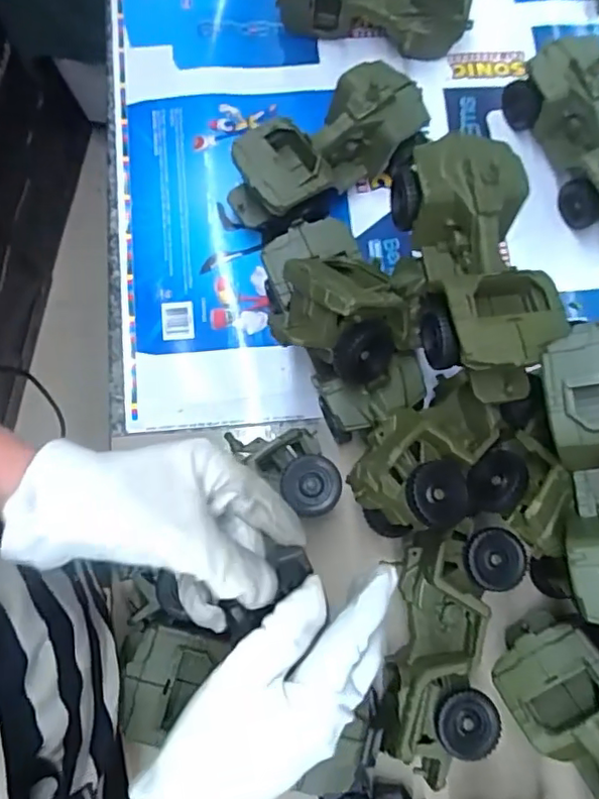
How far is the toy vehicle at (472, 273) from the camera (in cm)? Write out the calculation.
Opposite edges: (442, 137), (514, 400)
Actual span ≈ 19.1 cm
Span in pixels = √((514 - 442)² + (400 - 137)²) = 273 px
Focal length ≈ 590 px
Depth = focal length · actual span / span in pixels = 590 · 19.1 / 273 = 41.3 cm
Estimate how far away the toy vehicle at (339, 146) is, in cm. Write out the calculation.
Opposite edges: (229, 203), (420, 89)
Actual span ≈ 19.8 cm
Span in pixels = √((420 - 229)² + (203 - 89)²) = 222 px
Depth = focal length · actual span / span in pixels = 590 · 19.8 / 222 = 52.6 cm
